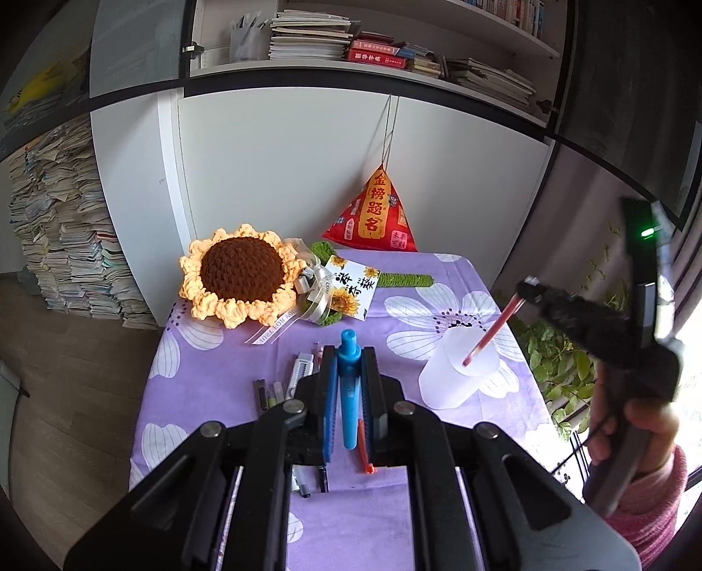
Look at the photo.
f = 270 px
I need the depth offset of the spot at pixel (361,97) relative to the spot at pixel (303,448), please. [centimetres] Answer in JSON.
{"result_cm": 42.7}
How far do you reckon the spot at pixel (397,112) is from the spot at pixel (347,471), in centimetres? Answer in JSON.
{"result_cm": 68.0}
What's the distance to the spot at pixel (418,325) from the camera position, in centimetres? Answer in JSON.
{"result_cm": 41.6}
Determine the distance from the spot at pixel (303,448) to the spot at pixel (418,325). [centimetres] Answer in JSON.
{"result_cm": 36.8}
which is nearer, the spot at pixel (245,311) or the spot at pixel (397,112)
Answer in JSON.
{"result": "spot at pixel (245,311)"}
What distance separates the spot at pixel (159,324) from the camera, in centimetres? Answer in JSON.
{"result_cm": 81.7}
